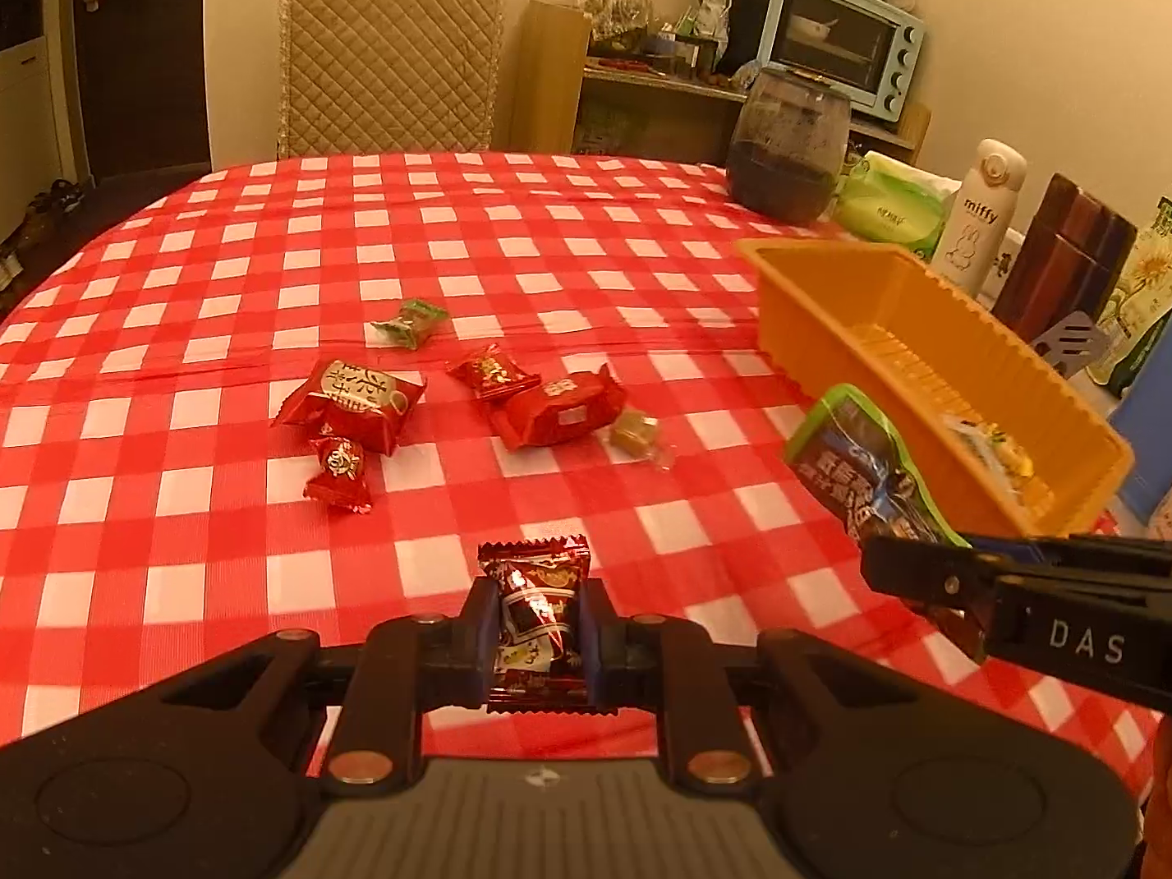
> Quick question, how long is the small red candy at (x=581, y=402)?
Around 6.4 cm long.
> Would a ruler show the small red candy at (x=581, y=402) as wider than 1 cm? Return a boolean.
True
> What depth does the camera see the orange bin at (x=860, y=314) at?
Roughly 44.1 cm from the viewpoint.
